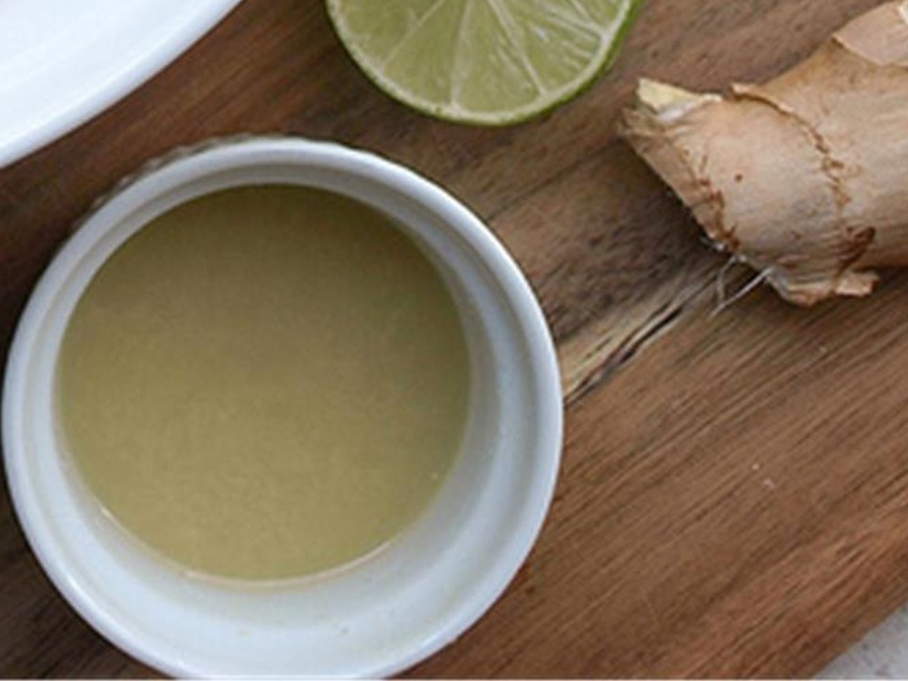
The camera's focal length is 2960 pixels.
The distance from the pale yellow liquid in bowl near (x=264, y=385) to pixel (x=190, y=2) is 0.102 m.
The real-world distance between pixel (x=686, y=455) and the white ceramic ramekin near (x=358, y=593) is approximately 0.061 m.
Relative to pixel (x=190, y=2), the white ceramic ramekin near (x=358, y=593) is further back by 0.085 m.
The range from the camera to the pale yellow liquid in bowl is 0.489 m.
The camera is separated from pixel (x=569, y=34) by 0.485 m.
